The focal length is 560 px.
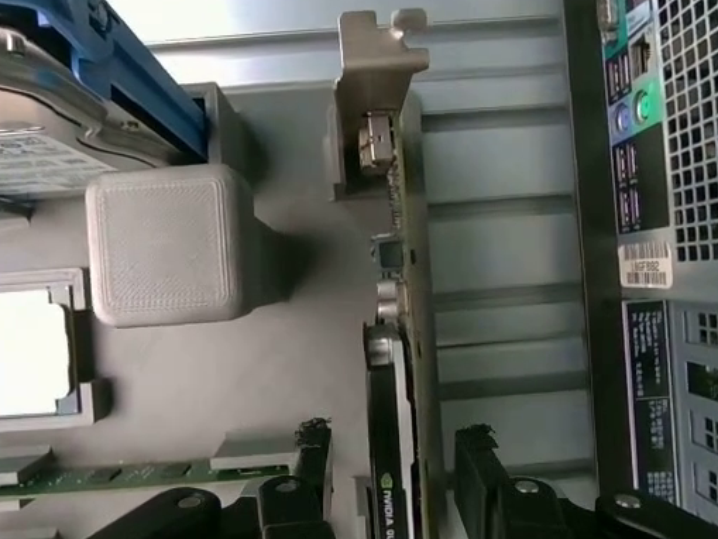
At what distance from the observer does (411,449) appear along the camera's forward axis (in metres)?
0.164

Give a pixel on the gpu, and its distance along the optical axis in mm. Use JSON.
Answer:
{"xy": [401, 400], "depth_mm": 163}

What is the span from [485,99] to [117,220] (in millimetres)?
190

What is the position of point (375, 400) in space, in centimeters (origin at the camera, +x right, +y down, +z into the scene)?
(0.5, 3.9, 16.4)

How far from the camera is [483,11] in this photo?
24.7 cm

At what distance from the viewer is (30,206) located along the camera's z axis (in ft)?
0.777

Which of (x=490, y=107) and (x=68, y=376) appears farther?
(x=490, y=107)

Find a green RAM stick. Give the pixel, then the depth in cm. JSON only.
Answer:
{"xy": [98, 474], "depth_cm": 22.2}

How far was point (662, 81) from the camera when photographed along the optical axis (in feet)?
0.621

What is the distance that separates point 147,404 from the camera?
237 mm

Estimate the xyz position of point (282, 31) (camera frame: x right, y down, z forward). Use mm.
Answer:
(-34, -105, 247)

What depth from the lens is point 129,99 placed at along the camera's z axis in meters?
0.137

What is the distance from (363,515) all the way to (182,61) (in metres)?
0.205

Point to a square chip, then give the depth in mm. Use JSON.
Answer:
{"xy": [13, 353], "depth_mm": 221}

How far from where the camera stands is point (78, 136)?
0.476 feet

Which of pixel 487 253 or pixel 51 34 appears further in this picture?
pixel 487 253

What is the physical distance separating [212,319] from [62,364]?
15.4cm

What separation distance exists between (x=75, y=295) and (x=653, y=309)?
23.8 cm

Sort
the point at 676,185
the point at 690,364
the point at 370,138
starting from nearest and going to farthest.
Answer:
the point at 370,138 < the point at 676,185 < the point at 690,364

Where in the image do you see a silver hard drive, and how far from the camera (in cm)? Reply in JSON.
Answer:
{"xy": [13, 117], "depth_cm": 12.8}

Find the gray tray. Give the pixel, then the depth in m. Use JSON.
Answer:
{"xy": [281, 357], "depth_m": 0.239}

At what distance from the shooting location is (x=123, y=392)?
9.30 inches
